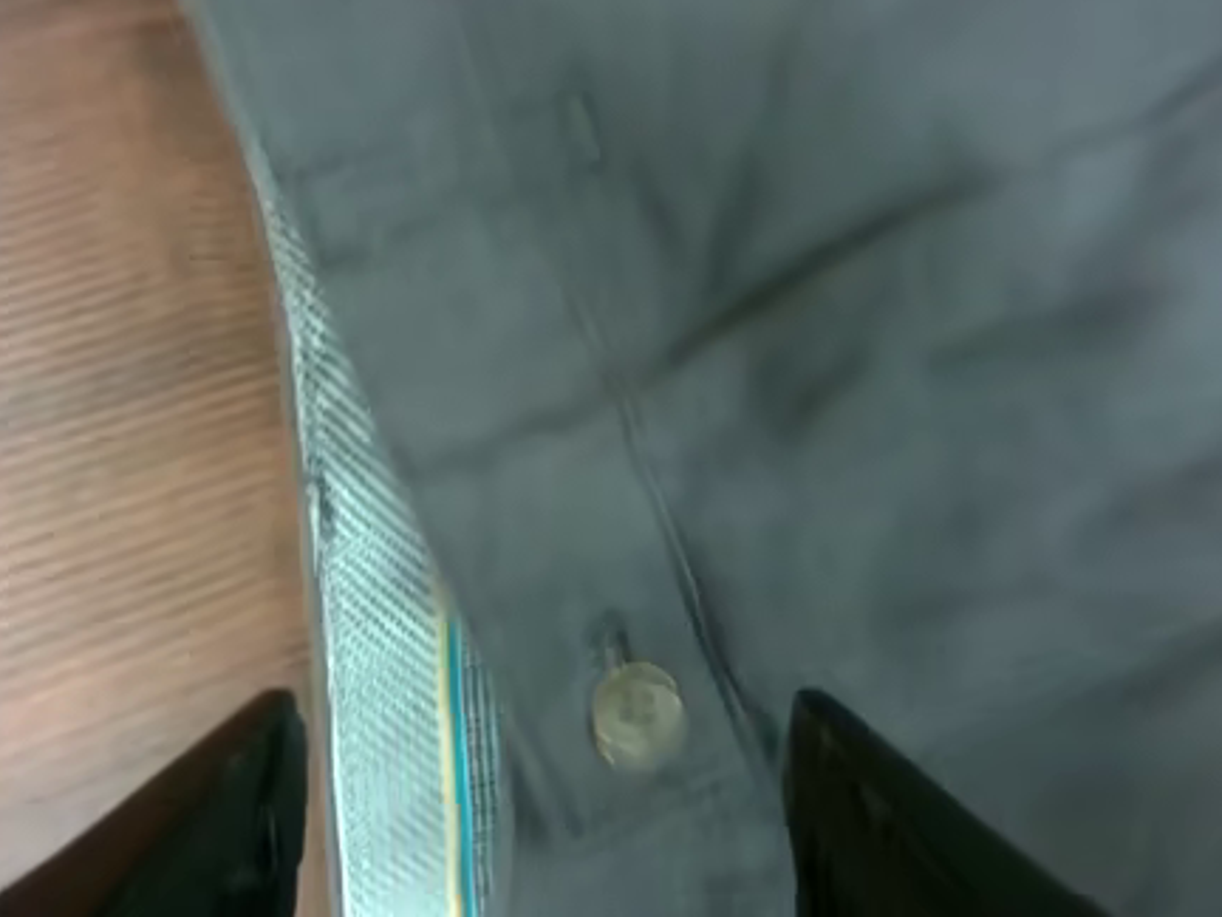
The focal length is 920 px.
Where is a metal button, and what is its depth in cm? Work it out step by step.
Position in the image: (635, 720)
Edge pixels: (639, 663), (639, 771)
Apparent span = 771 − 663 = 108 px
Physical span ≈ 1.9 cm
Depth = focal length × physical span ÷ apparent span = 920 × 1.9 ÷ 108 = 16.2 cm
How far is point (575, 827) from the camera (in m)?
0.16
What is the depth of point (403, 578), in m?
0.15
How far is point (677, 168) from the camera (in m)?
0.16
